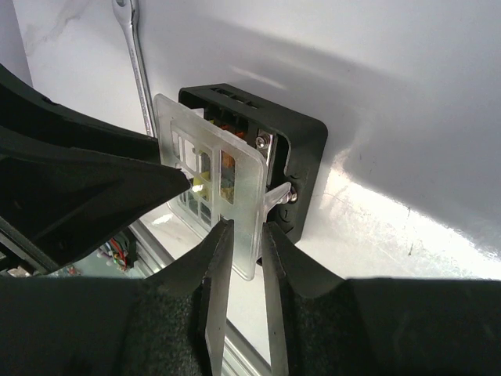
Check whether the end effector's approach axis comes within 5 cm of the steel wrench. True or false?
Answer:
False.
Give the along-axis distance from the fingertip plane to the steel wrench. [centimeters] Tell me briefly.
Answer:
That'd be 18.8 cm.
